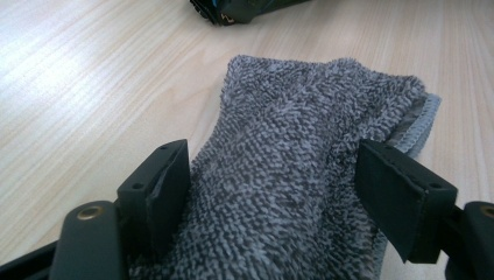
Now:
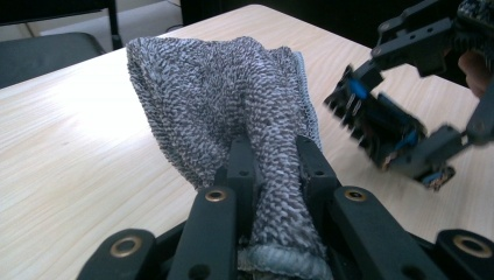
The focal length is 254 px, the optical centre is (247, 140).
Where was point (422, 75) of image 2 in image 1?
moved
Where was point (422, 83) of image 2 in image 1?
out of view
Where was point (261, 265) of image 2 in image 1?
moved
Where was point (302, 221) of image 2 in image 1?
moved
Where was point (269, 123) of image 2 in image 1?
moved
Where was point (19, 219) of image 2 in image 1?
out of view
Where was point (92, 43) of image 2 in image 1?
out of view
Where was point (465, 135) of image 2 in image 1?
moved
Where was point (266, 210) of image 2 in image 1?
moved
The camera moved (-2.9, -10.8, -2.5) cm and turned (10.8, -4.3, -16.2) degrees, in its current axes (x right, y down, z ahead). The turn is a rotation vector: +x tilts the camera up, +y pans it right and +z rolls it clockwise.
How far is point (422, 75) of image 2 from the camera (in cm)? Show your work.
Match in image 1: it moved, so can't triangulate
Estimated depth ~ 19.9 cm
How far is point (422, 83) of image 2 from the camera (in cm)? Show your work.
Match in image 1: out of view, so can't triangulate
Estimated depth ~ 40.1 cm
